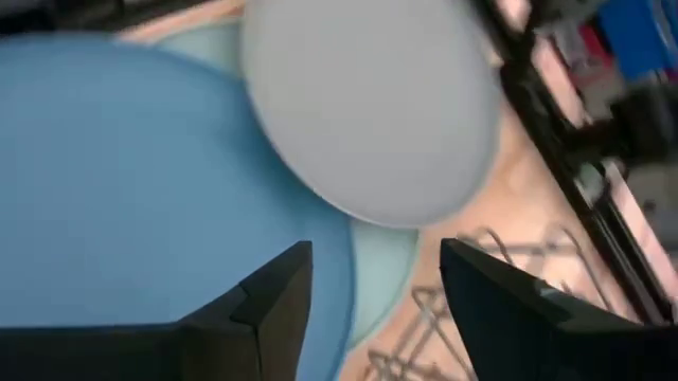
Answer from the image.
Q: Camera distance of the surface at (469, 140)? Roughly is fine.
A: ~38 cm
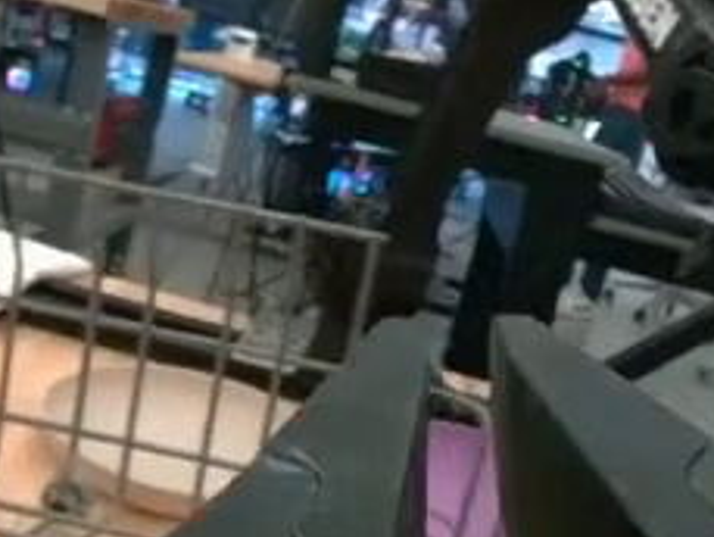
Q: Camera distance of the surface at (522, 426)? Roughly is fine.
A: ~9 cm
